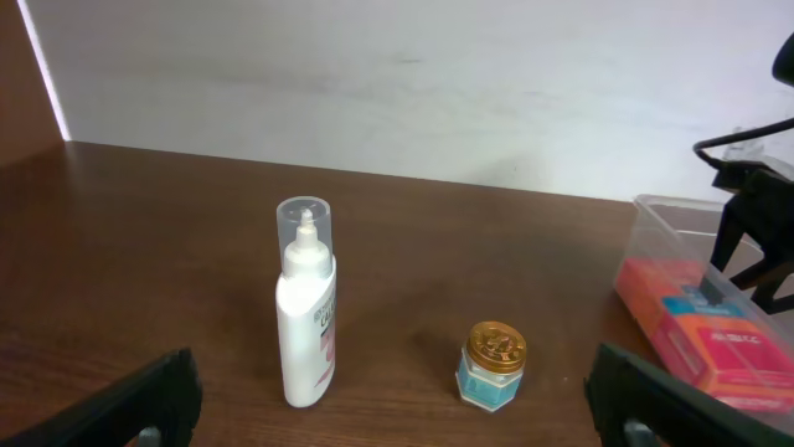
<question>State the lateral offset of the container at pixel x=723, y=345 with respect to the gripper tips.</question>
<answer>24.1 cm right.</answer>
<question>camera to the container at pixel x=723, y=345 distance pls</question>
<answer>Roughly 29.4 cm.</answer>
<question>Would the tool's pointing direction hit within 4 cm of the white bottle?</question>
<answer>No.</answer>
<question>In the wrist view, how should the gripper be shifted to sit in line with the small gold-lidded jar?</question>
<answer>6.0 cm right, 13.1 cm down.</answer>
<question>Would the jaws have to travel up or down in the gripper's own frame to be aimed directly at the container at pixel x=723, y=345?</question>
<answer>Down.</answer>
